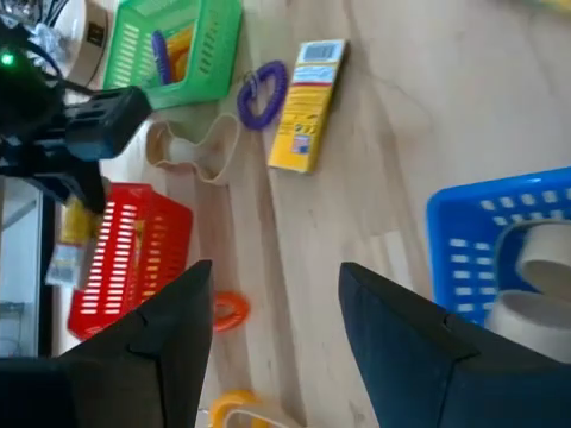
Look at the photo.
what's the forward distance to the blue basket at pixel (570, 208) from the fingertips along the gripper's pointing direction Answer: 52 millimetres.
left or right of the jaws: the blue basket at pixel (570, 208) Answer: Right.
